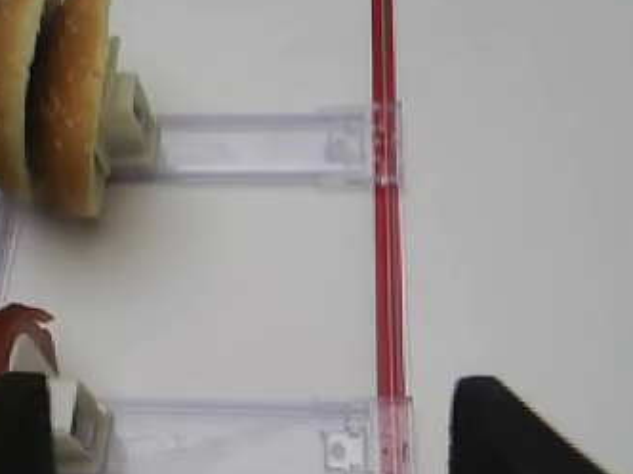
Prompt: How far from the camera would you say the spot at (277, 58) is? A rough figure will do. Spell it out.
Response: Seventeen inches.

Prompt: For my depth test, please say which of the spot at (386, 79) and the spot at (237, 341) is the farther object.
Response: The spot at (386, 79).

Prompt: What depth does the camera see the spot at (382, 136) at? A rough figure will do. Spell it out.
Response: Sixteen inches.

